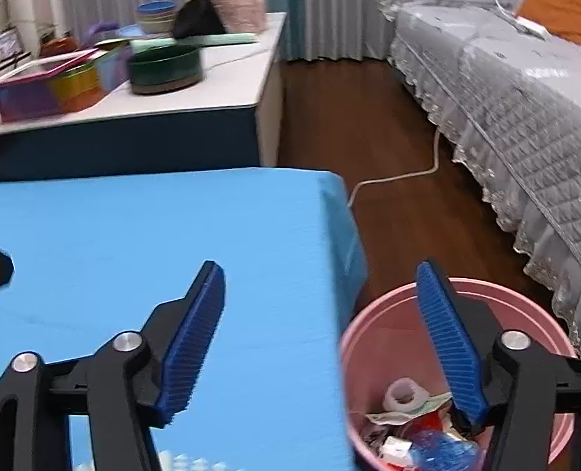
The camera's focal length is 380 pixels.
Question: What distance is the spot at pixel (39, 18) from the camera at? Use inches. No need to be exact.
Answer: 60 inches.

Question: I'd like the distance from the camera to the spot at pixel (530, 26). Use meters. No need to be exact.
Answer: 0.96 meters.

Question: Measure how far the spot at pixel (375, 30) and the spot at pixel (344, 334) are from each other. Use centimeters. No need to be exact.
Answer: 221 centimeters.

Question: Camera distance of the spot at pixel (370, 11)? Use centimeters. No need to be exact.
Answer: 196 centimeters.

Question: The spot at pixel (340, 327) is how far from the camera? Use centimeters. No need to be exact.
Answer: 35 centimeters.

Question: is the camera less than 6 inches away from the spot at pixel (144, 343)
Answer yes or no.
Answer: Yes.

